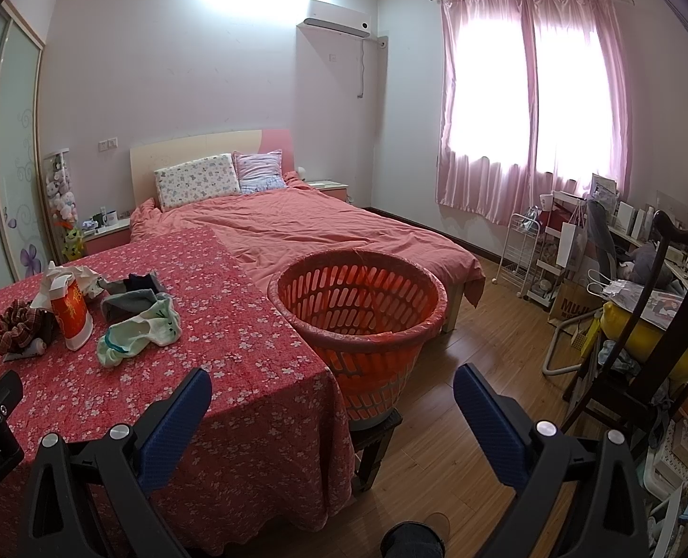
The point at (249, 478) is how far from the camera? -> Approx. 0.28 metres
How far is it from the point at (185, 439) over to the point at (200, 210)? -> Approx. 1.99 metres
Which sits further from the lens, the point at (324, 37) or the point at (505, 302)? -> The point at (324, 37)
